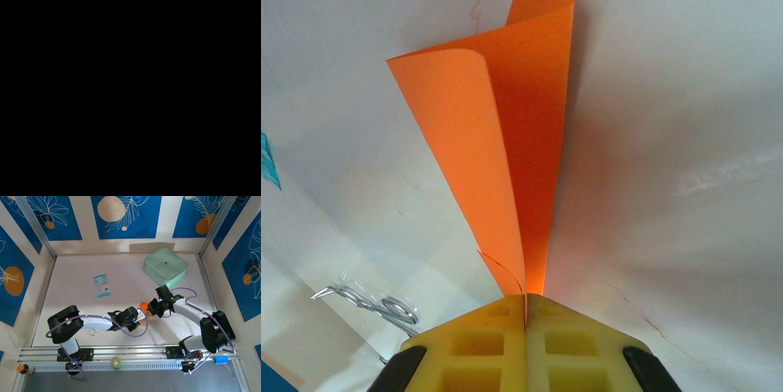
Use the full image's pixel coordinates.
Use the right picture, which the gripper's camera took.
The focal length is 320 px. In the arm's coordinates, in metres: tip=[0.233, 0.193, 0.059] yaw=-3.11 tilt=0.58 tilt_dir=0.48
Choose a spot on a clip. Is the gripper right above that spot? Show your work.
Clip: at (371, 303)
Spot straight below the gripper: (588, 212)
Error right in the image ≈ -0.265 m
Error up in the image ≈ -0.294 m
Image right, in the arm's axes = (cos(yaw), sin(yaw)) = (cos(-3.11), sin(-3.11)) = (-1.000, -0.032)
Image up, in the arm's axes = (-sin(yaw), cos(yaw)) = (0.032, -1.000)
Move = error right × image right + error up × image up = -0.265 × (-1.000, -0.032) + (-0.294) × (0.032, -1.000) = (0.256, 0.302) m
New position = tip + move = (0.233, 0.193) + (0.256, 0.302) = (0.489, 0.495) m
Length of the move = √(0.256² + 0.302²) = 0.396 m
Lined up (within 0.02 m)? 0.396 ≥ 0.02, so no
